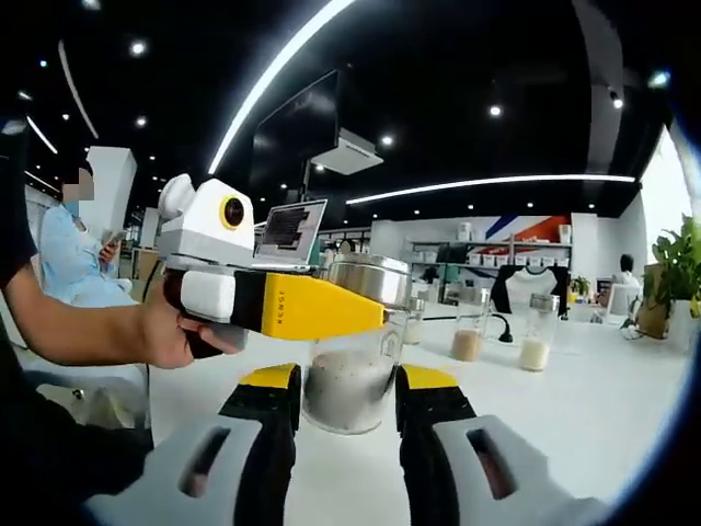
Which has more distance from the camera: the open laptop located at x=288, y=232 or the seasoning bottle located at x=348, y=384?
open laptop
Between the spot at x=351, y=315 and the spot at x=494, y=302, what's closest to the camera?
spot at x=351, y=315
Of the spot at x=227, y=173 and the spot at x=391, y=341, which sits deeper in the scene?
spot at x=227, y=173
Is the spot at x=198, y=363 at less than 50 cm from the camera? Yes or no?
yes
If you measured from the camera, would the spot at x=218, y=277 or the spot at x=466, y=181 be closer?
spot at x=218, y=277
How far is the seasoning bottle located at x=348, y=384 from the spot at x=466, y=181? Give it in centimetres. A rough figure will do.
418
